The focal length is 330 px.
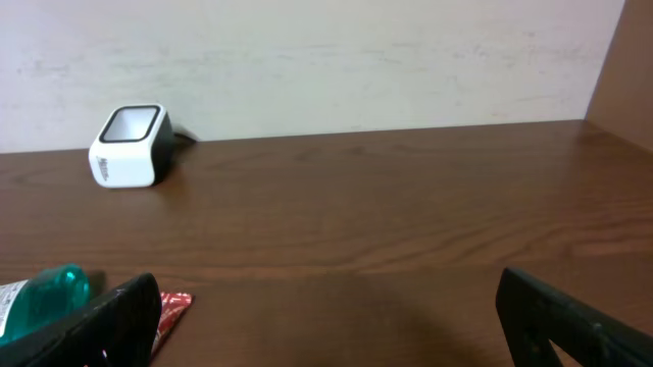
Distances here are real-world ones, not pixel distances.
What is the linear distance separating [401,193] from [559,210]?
0.188 meters

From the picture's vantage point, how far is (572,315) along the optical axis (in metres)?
0.068

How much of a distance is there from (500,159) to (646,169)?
194mm

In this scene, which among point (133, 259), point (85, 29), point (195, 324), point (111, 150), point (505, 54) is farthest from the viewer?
point (505, 54)

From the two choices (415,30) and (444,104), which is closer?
(415,30)

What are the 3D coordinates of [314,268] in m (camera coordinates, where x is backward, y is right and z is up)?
(-0.328, -0.009, -0.086)

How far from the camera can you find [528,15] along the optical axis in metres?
0.526

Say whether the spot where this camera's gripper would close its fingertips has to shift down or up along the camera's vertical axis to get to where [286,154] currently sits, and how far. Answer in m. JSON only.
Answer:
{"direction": "up", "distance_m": 0.081}

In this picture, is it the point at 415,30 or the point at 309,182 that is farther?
the point at 415,30

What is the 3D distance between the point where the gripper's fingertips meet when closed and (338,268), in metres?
0.238

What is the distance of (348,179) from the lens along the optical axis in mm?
471

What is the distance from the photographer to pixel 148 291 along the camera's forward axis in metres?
0.088

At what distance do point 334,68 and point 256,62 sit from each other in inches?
5.00

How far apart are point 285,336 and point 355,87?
425mm

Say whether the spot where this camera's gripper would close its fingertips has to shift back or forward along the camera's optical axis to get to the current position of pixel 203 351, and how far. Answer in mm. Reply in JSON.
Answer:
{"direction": "forward", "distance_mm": 163}

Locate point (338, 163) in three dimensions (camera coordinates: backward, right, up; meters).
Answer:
(-0.514, 0.023, 0.029)

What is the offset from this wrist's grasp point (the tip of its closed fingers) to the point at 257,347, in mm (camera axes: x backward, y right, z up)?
(-164, -51, -95)

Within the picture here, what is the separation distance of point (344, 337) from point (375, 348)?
2.6 cm

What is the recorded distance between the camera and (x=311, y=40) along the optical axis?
523mm

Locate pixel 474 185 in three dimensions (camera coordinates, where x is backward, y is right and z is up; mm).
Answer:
(-450, 207, -4)

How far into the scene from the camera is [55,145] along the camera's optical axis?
586mm

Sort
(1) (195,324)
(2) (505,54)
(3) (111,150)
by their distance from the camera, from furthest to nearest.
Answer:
(2) (505,54), (3) (111,150), (1) (195,324)

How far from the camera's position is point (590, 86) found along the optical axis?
0.594 m

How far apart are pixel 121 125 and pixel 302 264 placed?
346 millimetres

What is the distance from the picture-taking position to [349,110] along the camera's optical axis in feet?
1.928

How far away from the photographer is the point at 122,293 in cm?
8.1

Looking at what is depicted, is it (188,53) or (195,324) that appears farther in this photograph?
(188,53)
